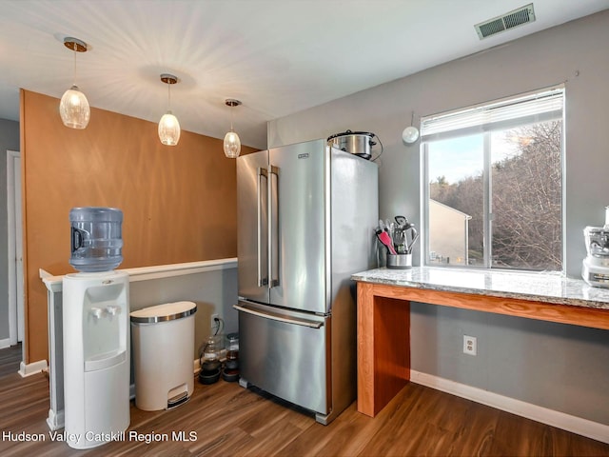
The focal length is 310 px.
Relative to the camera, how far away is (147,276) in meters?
2.38

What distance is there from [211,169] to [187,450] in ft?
10.8

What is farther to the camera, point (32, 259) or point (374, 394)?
point (32, 259)

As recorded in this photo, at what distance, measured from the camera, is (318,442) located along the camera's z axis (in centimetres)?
181

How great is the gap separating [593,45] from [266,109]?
8.43 ft

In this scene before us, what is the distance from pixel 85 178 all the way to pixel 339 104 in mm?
2606

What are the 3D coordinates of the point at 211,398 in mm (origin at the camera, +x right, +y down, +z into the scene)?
(-694, 1270, 2299)

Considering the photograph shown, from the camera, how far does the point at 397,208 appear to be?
260cm

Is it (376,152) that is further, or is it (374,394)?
(376,152)

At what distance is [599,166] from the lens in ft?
5.91

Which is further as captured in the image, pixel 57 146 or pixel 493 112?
pixel 57 146

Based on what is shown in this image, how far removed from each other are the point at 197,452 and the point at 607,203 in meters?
2.74

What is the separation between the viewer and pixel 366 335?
6.74ft

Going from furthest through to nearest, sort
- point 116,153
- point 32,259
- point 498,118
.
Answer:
1. point 116,153
2. point 32,259
3. point 498,118

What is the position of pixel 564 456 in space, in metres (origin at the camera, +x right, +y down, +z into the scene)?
(1.39, 1.22, 1.65)

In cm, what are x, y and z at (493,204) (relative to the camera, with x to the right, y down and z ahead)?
(139, -18, 226)

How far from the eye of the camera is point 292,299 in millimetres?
2121

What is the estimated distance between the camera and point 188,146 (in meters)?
3.93

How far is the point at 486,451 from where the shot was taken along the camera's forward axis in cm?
171

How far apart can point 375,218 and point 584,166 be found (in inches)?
52.0

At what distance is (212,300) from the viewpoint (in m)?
2.83

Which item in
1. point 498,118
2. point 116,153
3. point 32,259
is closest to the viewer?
point 498,118

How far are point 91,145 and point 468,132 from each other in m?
3.47
